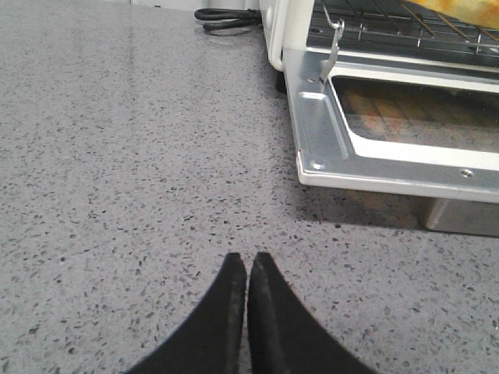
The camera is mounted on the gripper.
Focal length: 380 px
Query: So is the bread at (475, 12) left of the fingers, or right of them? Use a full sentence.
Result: Measured against the claw, the bread at (475, 12) lies right.
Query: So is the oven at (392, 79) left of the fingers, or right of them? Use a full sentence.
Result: Measured against the claw, the oven at (392, 79) lies right.
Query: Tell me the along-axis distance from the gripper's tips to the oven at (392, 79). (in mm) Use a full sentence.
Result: The forward distance from the fingertips along the approach axis to the oven at (392, 79) is 215mm.
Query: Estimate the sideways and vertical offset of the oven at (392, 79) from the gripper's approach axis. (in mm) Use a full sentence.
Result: In the gripper frame, pointing the fingers straight at the oven at (392, 79) calls for a shift of 117mm to the right and 32mm up.
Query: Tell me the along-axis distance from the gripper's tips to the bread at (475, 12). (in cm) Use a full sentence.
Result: The approach-axis offset between the TCP and the bread at (475, 12) is 20.0cm.
